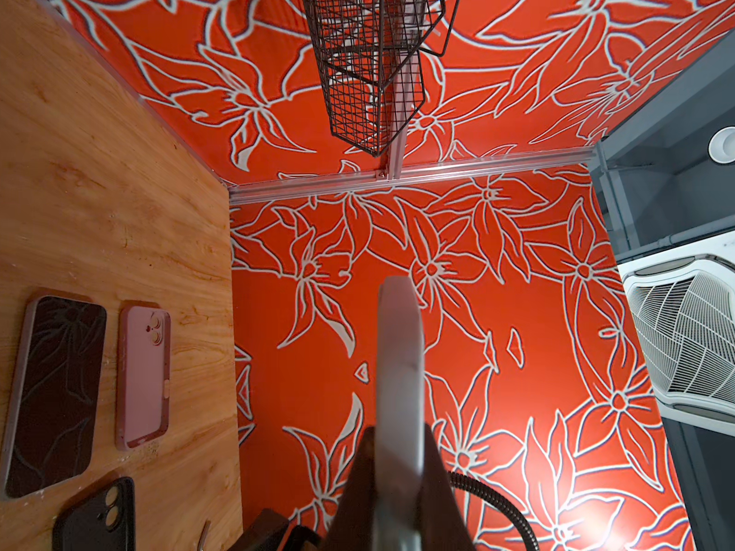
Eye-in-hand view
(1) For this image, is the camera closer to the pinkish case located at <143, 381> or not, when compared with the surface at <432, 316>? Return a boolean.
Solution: True
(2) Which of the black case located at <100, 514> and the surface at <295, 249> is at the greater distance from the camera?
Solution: The surface at <295, 249>
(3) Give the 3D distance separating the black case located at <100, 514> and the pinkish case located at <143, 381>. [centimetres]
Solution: 12.0 centimeters
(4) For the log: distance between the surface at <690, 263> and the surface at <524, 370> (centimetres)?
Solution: 164.4 centimeters
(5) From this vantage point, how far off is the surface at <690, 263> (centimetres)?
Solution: 154.8 centimeters
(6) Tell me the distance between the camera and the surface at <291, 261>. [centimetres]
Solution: 77.4 centimeters
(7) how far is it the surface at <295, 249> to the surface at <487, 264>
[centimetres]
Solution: 48.0 centimeters
